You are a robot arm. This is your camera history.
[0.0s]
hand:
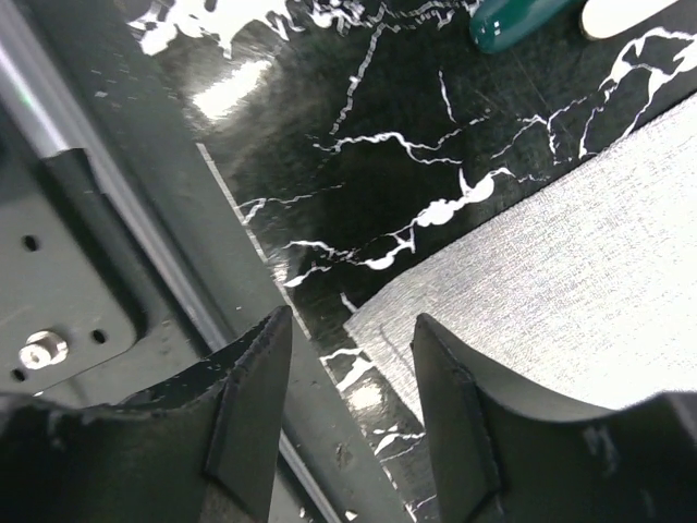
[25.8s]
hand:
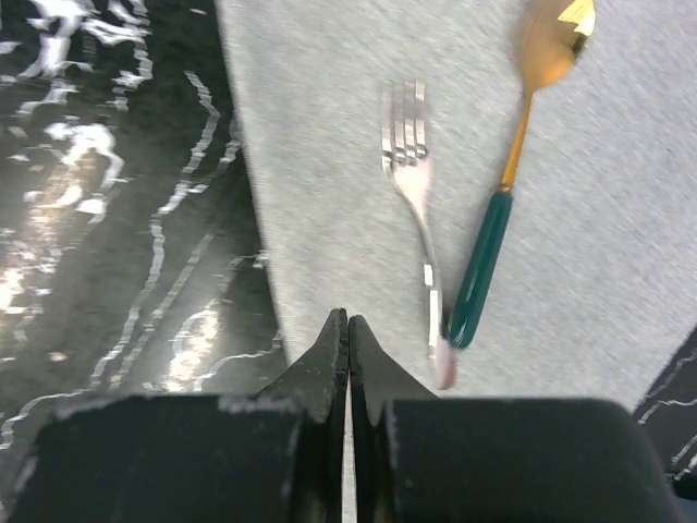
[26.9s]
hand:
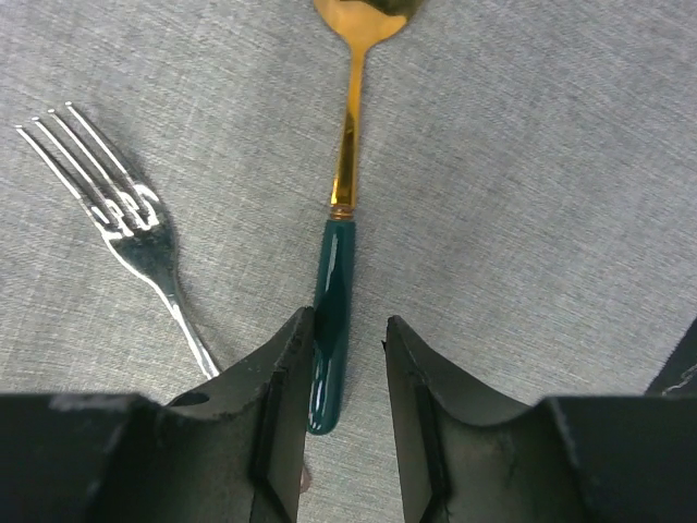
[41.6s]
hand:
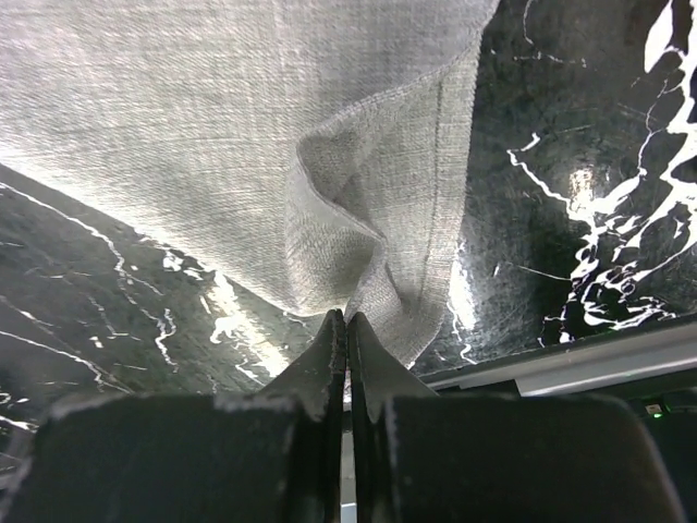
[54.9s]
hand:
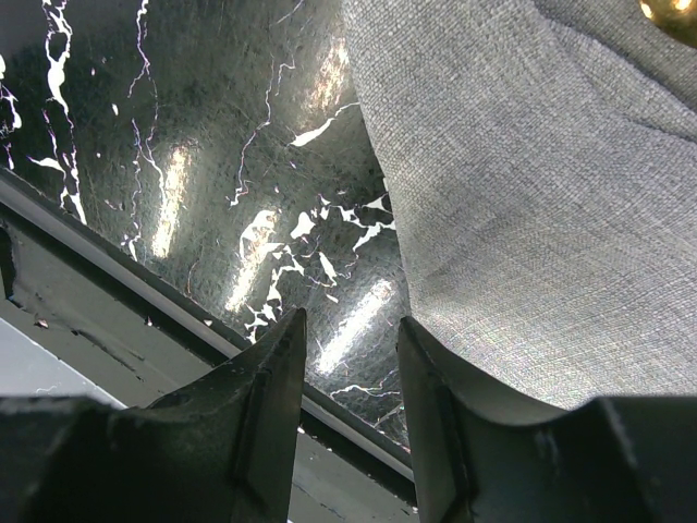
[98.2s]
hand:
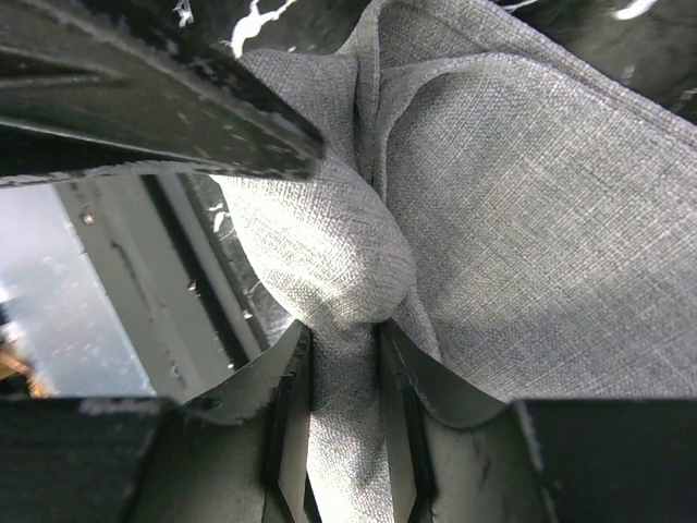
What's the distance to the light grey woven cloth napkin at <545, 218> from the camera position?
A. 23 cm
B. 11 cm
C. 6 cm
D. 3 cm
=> B
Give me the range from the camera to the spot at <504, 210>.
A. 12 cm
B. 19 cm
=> A
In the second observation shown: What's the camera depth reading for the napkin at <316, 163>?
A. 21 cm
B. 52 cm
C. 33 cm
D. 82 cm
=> A
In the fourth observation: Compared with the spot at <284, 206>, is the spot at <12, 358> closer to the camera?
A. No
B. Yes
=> A
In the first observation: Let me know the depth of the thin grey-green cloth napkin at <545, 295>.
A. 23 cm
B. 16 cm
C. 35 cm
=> B
